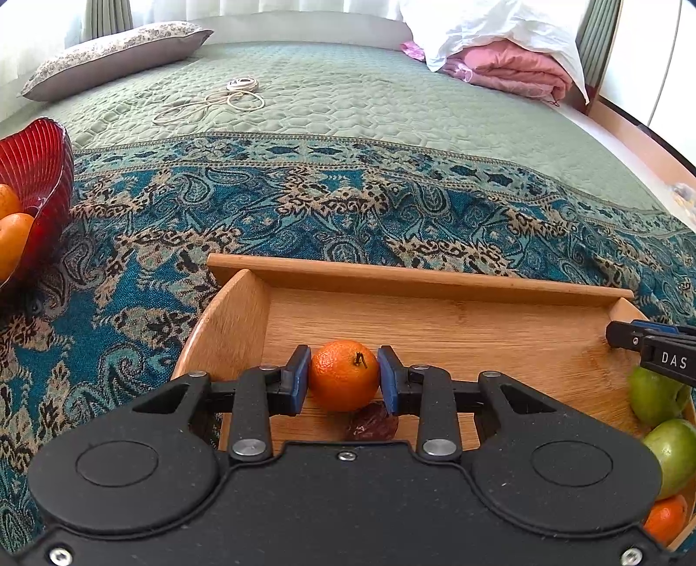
Query: Can you tell how far the surface at <182, 40> is from the camera?
[1] 28.9 in [2] 115.4 in [3] 14.5 in [4] 57.8 in
Result: 1
Query: Can you tell how far the surface at <158, 175> is from the camera?
[1] 3.3 in [2] 6.3 in [3] 1.8 in [4] 11.8 in
Result: 4
Query: Can you tell how far the surface at <181, 160> is from the camera?
[1] 21.3 in [2] 12.5 in
Result: 2
Query: Can you tell how far the surface at <582, 58> is from the camera?
[1] 38.2 in [2] 82.9 in
Result: 1
